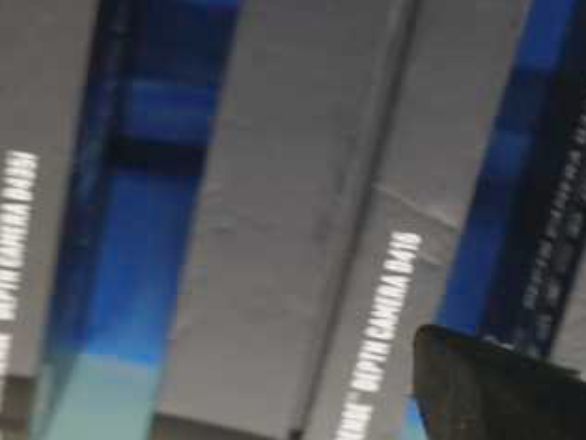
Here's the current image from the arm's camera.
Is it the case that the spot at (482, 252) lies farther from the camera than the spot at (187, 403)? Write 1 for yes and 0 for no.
1
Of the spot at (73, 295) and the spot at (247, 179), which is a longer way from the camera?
the spot at (73, 295)
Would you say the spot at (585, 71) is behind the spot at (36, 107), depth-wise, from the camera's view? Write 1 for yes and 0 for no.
1
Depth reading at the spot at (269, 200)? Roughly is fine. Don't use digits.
twenty-five centimetres
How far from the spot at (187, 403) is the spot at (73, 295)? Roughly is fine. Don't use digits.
five centimetres
